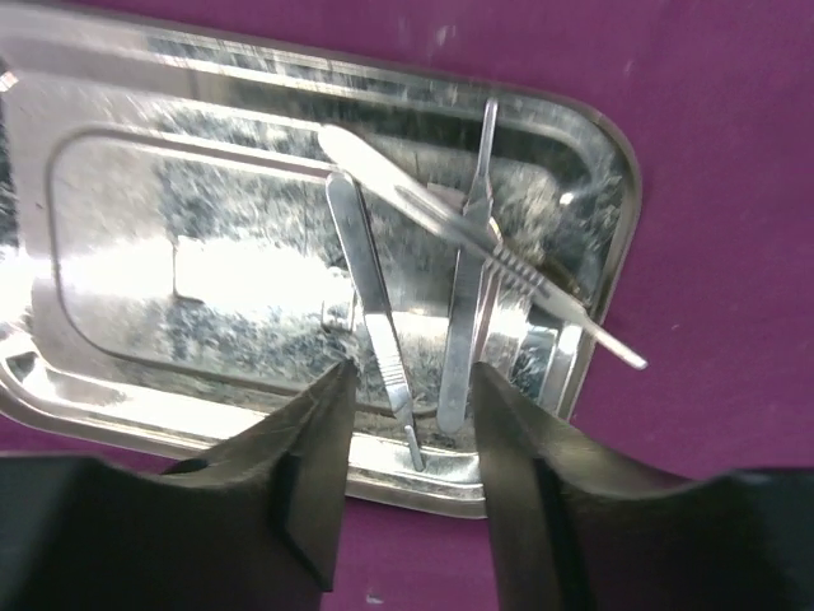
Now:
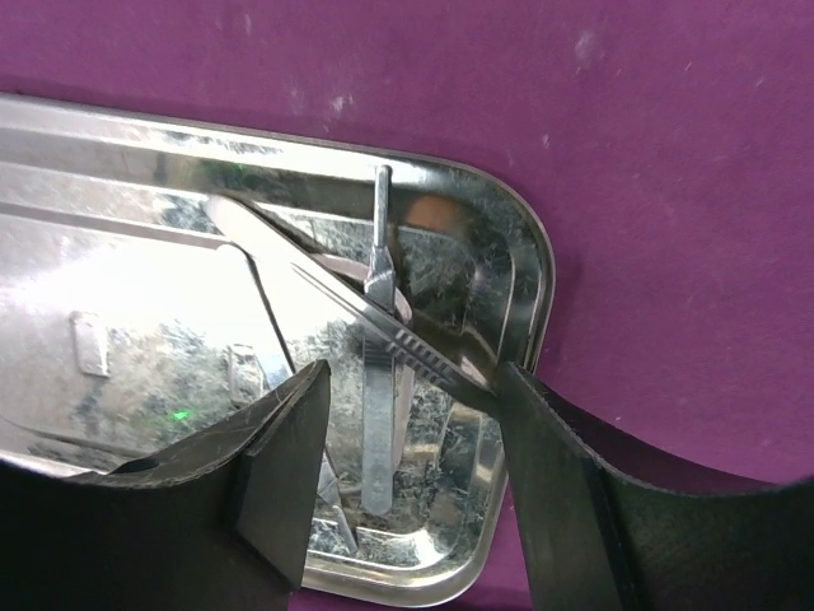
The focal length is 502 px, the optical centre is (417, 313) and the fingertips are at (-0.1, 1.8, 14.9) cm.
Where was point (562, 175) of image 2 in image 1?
[640, 99]
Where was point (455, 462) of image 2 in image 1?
[525, 382]
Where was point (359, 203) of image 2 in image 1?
[463, 135]
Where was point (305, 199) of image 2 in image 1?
[413, 130]
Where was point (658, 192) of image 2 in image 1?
[723, 114]
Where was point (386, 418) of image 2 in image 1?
[468, 339]
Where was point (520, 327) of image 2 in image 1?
[600, 252]
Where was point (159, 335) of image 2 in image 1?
[258, 259]
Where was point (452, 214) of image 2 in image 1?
[547, 148]
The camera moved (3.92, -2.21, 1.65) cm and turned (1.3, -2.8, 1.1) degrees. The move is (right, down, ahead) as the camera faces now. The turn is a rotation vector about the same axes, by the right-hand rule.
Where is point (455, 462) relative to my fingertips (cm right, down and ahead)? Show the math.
Same point in image 1: (525, 382)
Lens distortion: small
Corrected for the turn = (525, 382) rotated by (-1.3, 2.8, -1.1) degrees = (553, 392)
Disparity in x = 553 - 455 = 98 px
Pixels from centre = 553 - 417 = 136 px
Depth = (focal length × move right - pixels from centre × move ahead) / disparity = (502 × 3.92 - 136 × 1.65) / 98 = (1967.84 - 224.4) / 98 = 1743.44 / 98 = 17.8 cm
Right of the camera = (x - centre x) × depth / focal length = (455 - 417) × 17.8 / 502 = 1.3 cm
Down from the camera = (y - centre y) × depth / focal length = (462 - 313) × 17.8 / 502 = 5.3 cm
From the fingertips = (right, down, depth) - fingertips = (1.3, 5.3, 17.8) - (-0.1, 1.8, 14.9) = (1.4, 3.5, 2.9) cm
Between the fingers? no
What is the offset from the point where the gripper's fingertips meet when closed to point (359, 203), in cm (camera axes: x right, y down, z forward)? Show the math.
Same point in image 1: (463, 135)
Lens distortion: small
Corrected for the turn = (463, 135) rotated by (-1.3, 2.8, -1.1) degrees = (484, 146)
Disparity in x = 484 - 359 = 125 px
Pixels from centre = 484 - 417 = 67 px
Depth = (focal length × move right - pixels from centre × move ahead) / disparity = (502 × 3.92 - 67 × 1.65) / 125 = (1967.84 - 110.55) / 125 = 1857.29 / 125 = 14.9 cm
Right of the camera = (x - centre x) × depth / focal length = (359 - 417) × 14.9 / 502 = -1.7 cm
Down from the camera = (y - centre y) × depth / focal length = (203 - 313) × 14.9 / 502 = -3.3 cm
From the fingertips = (right, down, depth) - fingertips = (-1.7, -3.3, 14.9) - (-0.1, 1.8, 14.9) = (-1.6, -5.1, 0.0) cm
Between the fingers? no
